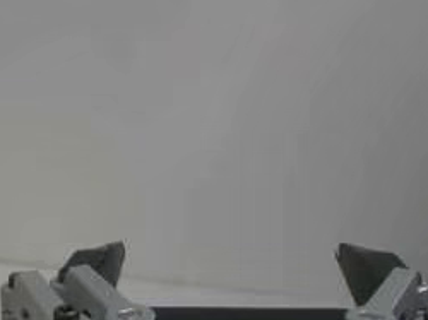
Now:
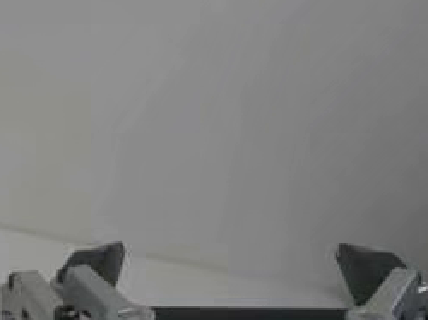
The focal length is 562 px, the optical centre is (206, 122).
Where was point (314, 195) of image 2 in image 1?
[377, 221]
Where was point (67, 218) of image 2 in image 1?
[150, 260]
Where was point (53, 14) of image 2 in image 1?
[122, 78]
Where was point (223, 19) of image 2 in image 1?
[276, 67]
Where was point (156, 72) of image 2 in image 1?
[219, 121]
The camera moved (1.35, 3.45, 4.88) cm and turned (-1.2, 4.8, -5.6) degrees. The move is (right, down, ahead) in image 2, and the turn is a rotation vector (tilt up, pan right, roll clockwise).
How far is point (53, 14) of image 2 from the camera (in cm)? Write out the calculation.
Match in image 1: (122, 78)
Lens distortion: small
With the camera's turn undone = (122, 78) rotated by (1.2, -4.8, 5.6) degrees = (78, 55)
Shift in y = 55 − 14 = 41 px
Pixels from centre = 55 − 122 = -67 px
Depth = (focal length × move down − pixels from centre × move ahead) ÷ shift = (562 × 3.45 − (-67) × 4.88) ÷ 41 = (1938.9 − (-326.96)) ÷ 41 = 2265.86 ÷ 41 = 55.3 cm
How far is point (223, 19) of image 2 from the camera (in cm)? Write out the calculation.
Match in image 1: (276, 67)
Lens distortion: small
With the camera's turn undone = (276, 67) rotated by (1.2, -4.8, 5.6) degrees = (234, 60)
Shift in y = 60 − 19 = 41 px
Pixels from centre = 60 − 122 = -62 px
Depth = (focal length × move down − pixels from centre × move ahead) ÷ shift = (562 × 3.45 − (-62) × 4.88) ÷ 41 = (1938.9 − (-302.56)) ÷ 41 = 2241.46 ÷ 41 = 54.7 cm
